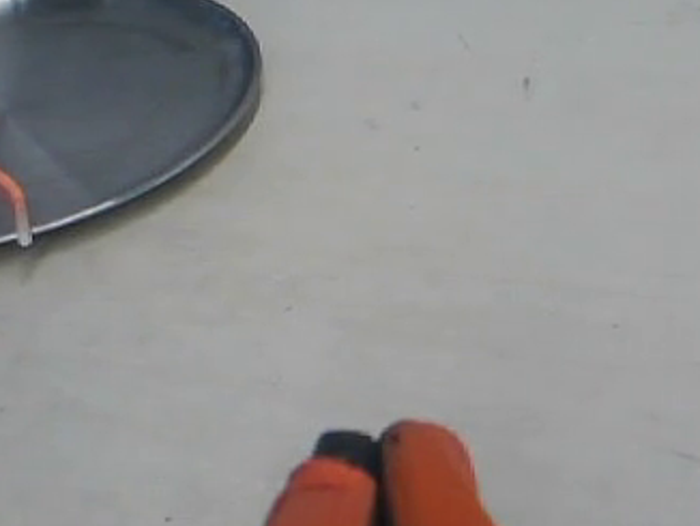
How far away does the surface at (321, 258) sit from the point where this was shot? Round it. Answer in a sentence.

The range from the camera to the surface at (321, 258) is 43 cm.

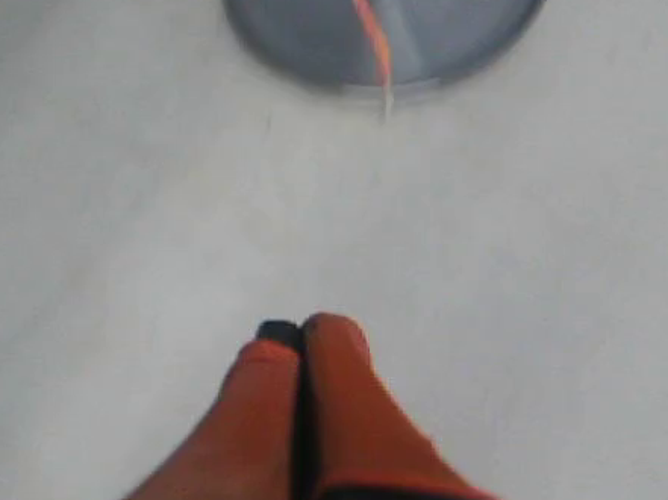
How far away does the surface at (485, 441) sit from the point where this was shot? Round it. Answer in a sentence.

The range from the camera to the surface at (485, 441) is 45 cm.

